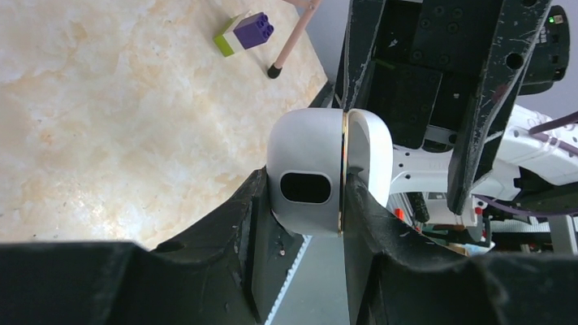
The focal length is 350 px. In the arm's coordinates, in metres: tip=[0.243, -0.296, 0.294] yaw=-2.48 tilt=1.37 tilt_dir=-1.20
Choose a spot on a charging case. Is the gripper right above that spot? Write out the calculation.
Charging case: pixel (329, 142)
Where the gripper would land: (305, 182)
Error right in the image ≈ -0.019 m (measured parallel to the ground, though from here the point appears right of the landing spot)
Error up in the image ≈ 0.008 m
Image right, in the arm's axes = (cos(yaw), sin(yaw)) = (cos(-2.48), sin(-2.48)) = (-0.789, -0.614)
Image up, in the arm's axes = (-sin(yaw), cos(yaw)) = (0.614, -0.789)
Move = error right × image right + error up × image up = -0.019 × (-0.789, -0.614) + 0.008 × (0.614, -0.789) = (0.020, 0.005) m
New position = tip + move = (0.243, -0.296) + (0.020, 0.005) = (0.263, -0.291) m
Length of the move = √(0.020² + 0.005²) = 0.021 m
Lined up (within 0.02 m)? 0.021 ≥ 0.02, so no
